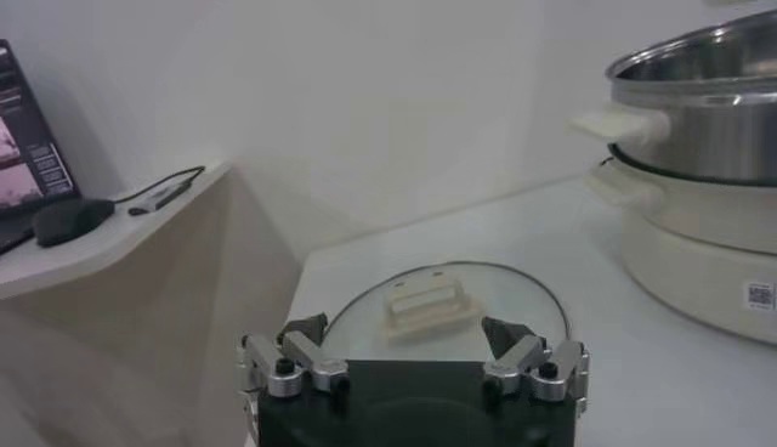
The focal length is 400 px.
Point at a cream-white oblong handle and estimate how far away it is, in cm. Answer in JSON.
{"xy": [629, 126], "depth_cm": 31.6}
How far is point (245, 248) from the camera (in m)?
0.760
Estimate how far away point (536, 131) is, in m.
0.672
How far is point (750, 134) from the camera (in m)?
0.262
